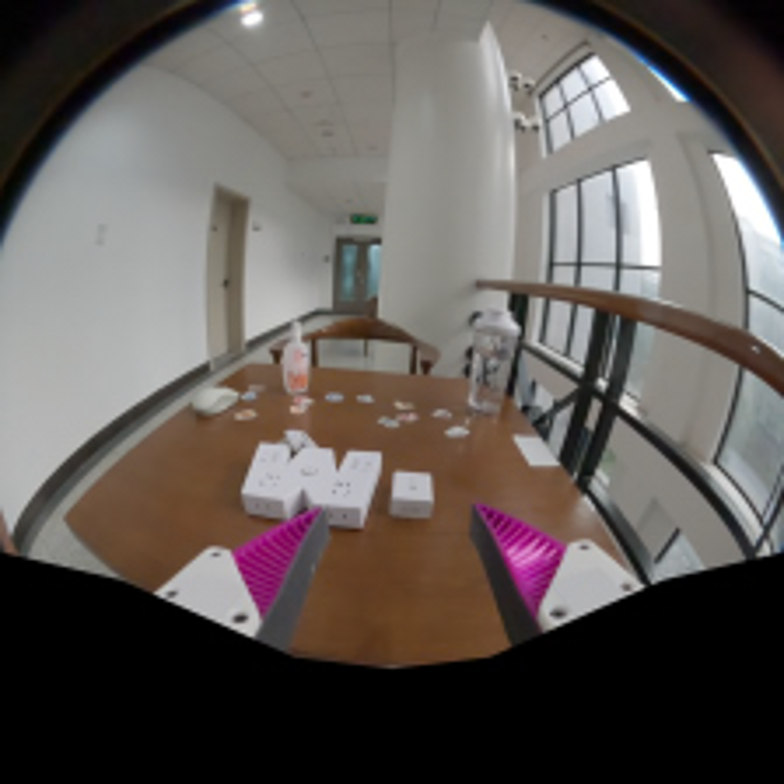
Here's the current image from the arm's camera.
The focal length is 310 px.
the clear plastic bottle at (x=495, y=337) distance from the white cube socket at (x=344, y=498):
0.390 metres
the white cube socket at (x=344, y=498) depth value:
0.297 metres
